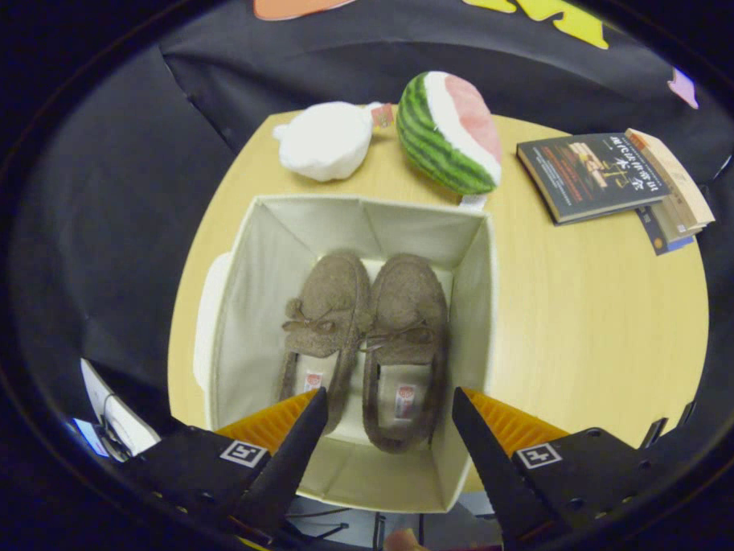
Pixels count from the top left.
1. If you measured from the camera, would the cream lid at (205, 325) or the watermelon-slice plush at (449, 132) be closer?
That's the watermelon-slice plush.
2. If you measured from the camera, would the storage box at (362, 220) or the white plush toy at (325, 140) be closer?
That's the storage box.
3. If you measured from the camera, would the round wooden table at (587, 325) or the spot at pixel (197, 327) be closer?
That's the round wooden table at (587, 325).
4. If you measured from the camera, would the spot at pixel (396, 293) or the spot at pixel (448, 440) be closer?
That's the spot at pixel (448, 440).
